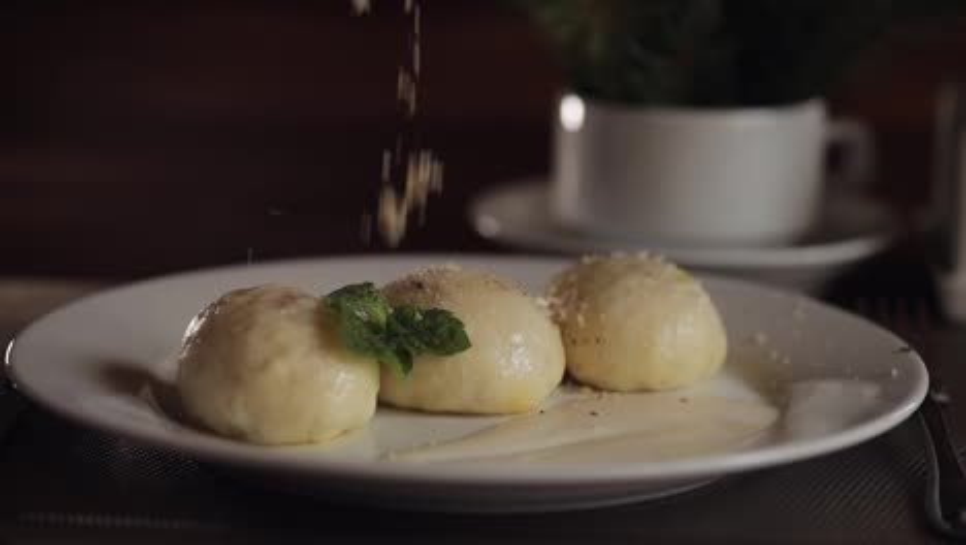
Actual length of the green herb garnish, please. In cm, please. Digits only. 3.8
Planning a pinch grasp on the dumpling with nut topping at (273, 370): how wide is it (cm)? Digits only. 5.0
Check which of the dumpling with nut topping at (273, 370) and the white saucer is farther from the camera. white saucer
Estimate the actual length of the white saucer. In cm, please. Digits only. 16.0
